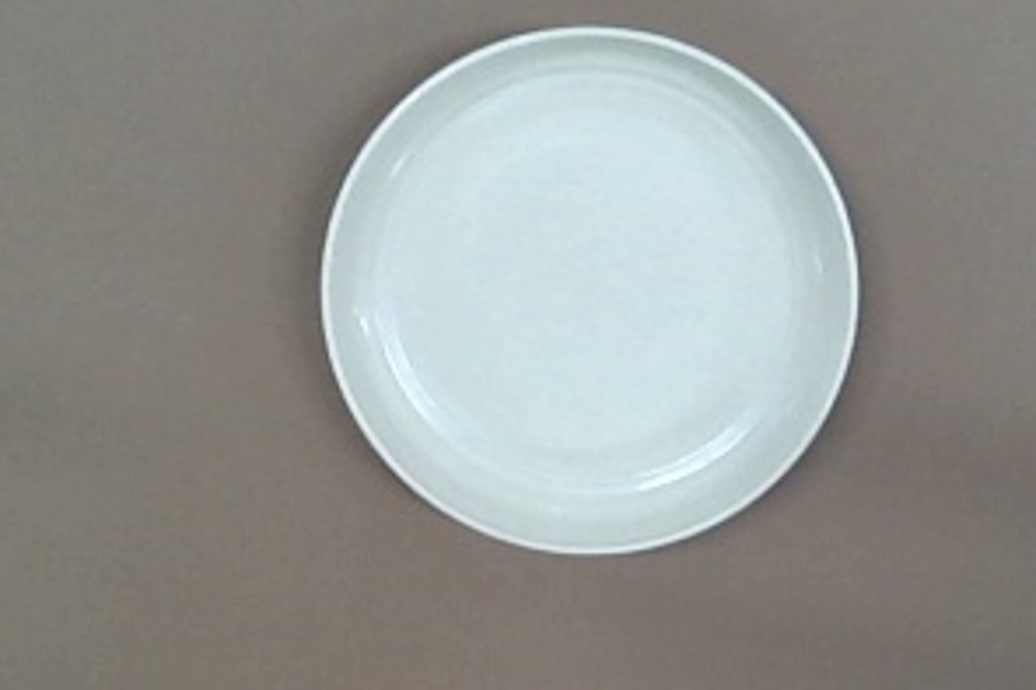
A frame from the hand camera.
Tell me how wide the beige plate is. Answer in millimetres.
It measures about 199 millimetres.
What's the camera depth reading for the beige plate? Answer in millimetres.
Roughly 519 millimetres from the viewpoint.
